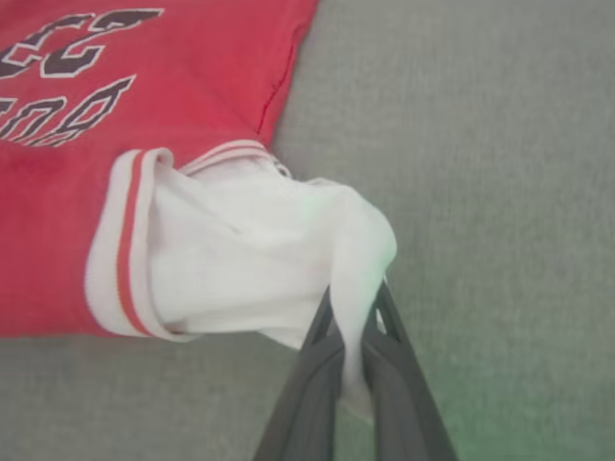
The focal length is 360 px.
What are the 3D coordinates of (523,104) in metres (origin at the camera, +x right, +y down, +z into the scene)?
(0.119, -0.069, 0.187)

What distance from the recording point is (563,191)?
0.170 meters

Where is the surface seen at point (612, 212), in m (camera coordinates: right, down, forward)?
(0.151, -0.009, 0.162)

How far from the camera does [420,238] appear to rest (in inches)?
6.91

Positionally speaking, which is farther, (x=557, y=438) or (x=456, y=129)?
(x=456, y=129)

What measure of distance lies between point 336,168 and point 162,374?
0.415 ft

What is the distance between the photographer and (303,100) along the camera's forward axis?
208 mm

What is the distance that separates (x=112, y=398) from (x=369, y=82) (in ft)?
0.666

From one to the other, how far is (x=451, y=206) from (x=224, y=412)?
5.55 inches

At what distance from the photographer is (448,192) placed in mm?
180

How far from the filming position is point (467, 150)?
0.607 ft

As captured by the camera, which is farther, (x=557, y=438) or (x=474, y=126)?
(x=474, y=126)

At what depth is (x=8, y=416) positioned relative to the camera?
16.9 cm

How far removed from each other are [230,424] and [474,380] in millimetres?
103

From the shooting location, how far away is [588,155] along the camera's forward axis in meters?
0.170

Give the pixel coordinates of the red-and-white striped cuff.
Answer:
(123, 254)

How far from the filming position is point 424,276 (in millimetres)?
169
